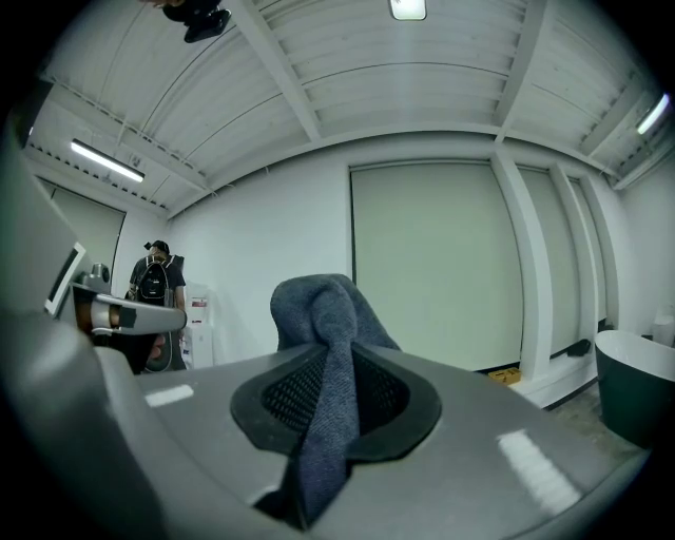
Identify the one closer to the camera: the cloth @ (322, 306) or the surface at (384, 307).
Looks like the cloth @ (322, 306).
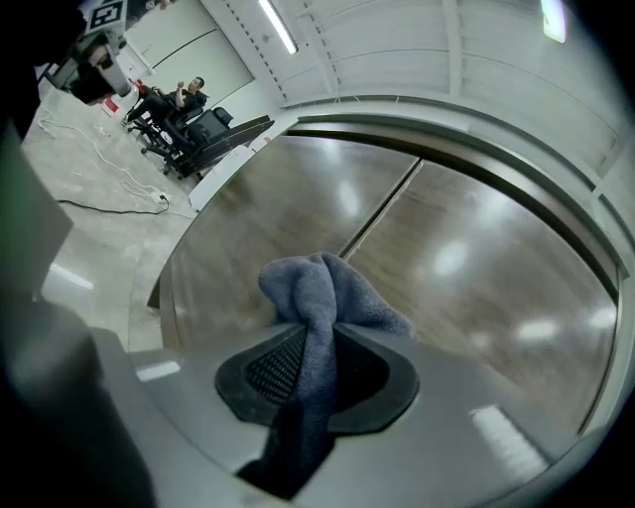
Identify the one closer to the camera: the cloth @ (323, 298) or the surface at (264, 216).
Looks like the cloth @ (323, 298).
